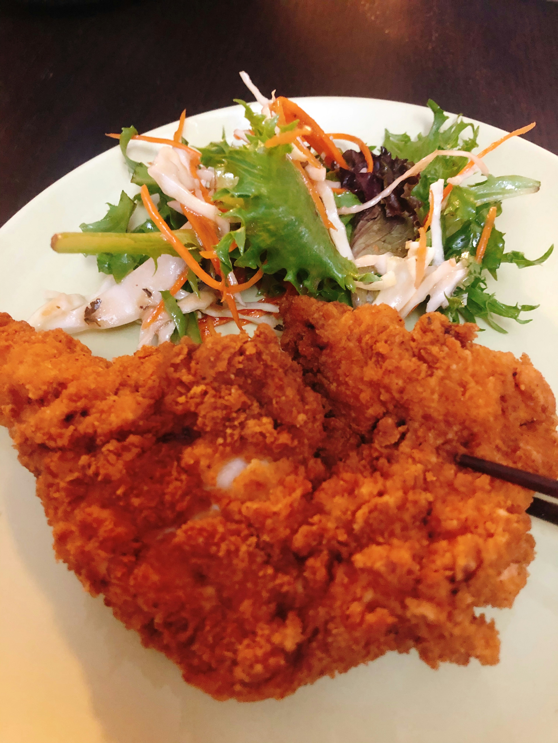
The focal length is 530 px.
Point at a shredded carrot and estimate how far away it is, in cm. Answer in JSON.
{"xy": [176, 241], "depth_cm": 19.6}
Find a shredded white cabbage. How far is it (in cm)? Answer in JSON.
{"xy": [414, 172], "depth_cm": 20.6}
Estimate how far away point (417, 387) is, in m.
0.150
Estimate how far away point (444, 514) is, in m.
0.139
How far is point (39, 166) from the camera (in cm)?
26.6
